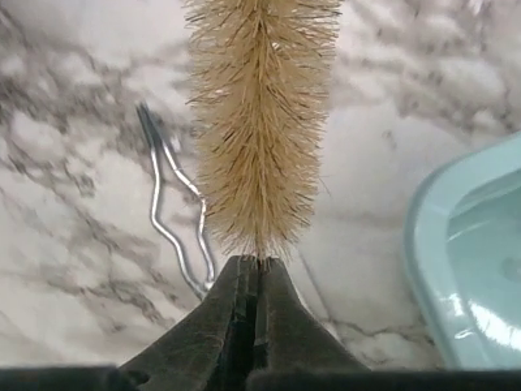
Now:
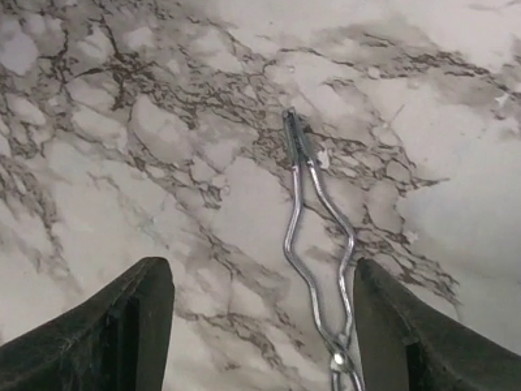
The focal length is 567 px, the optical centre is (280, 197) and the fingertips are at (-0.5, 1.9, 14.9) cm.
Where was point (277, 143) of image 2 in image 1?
[136, 136]
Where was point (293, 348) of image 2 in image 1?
[169, 302]
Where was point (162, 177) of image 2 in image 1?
[41, 176]
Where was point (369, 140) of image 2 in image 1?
[209, 123]
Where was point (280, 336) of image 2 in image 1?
[156, 294]
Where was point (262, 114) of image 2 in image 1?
[121, 114]
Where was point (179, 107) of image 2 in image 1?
[51, 117]
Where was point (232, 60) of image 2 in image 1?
[93, 75]
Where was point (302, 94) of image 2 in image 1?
[153, 95]
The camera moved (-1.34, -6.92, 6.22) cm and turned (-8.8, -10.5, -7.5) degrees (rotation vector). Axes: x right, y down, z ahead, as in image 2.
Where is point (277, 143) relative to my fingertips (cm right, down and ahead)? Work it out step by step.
Same point in image 1: (136, 136)
Lens distortion: small
Corrected for the turn = (136, 136) rotated by (8.8, 10.5, 7.5) degrees = (255, 37)
Parallax in y = 37 − 143 = -106 px
Pixels from centre = 37 − 197 = -160 px
Depth = (focal length × move down − pixels from centre × move ahead) ÷ parallax = (567 × (-6.92) − (-160) × 6.22) ÷ (-106) = (-3923.64 − (-995.2)) ÷ (-106) = -2928.44 ÷ (-106) = 27.6 cm
Right of the camera = (x − centre x) × depth ÷ focal length = (277 − 280) × 27.6 ÷ 567 = -0.1 cm
Down from the camera = (y − centre y) × depth ÷ focal length = (143 − 197) × 27.6 ÷ 567 = -2.6 cm
Offset = (right, down, depth) − fingertips = (-0.1, -2.6, 27.6) − (-0.5, 1.9, 14.9) = (0.4, -4.5, 12.7) cm
Between the fingers? no
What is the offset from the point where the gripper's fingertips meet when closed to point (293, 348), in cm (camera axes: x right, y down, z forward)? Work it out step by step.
Same point in image 1: (169, 302)
Lens distortion: small
Corrected for the turn = (169, 302) rotated by (8.8, 10.5, 7.5) degrees = (268, 204)
Parallax in y = 204 − 348 = -144 px
Pixels from centre = 204 − 197 = 7 px
Depth = (focal length × move down − pixels from centre × move ahead) ÷ parallax = (567 × (-6.92) − 7 × 6.22) ÷ (-144) = (-3923.64 − 43.54) ÷ (-144) = -3967.18 ÷ (-144) = 27.5 cm
Right of the camera = (x − centre x) × depth ÷ focal length = (293 − 280) × 27.5 ÷ 567 = 0.6 cm
Down from the camera = (y − centre y) × depth ÷ focal length = (348 − 197) × 27.5 ÷ 567 = 7.3 cm
Offset = (right, down, depth) − fingertips = (0.6, 7.3, 27.5) − (-0.5, 1.9, 14.9) = (1.1, 5.4, 12.6) cm
Between the fingers? no
